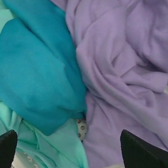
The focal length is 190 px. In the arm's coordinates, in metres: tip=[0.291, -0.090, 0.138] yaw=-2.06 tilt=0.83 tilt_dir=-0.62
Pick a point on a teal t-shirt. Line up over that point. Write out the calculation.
Teal t-shirt: pixel (31, 78)
Spot straight below the gripper: (61, 124)
Error right in the picture ~ -0.030 m
Error up in the picture ~ 0.048 m
Picture right, in the arm's axes = (cos(yaw), sin(yaw)) = (cos(-2.06), sin(-2.06)) = (-0.470, -0.883)
Picture up, in the arm's axes = (-sin(yaw), cos(yaw)) = (0.883, -0.470)
Move = error right * picture right + error up * picture up = -0.030 * (-0.470, -0.883) + 0.048 * (0.883, -0.470) = (0.056, 0.004) m
New position = tip + move = (0.291, -0.090) + (0.056, 0.004) = (0.347, -0.086) m
Distance to move = sqrt(0.056**2 + 0.004**2) = 0.056 m
Already lined up (within 0.02 m)? 0.056 >= 0.02, so no
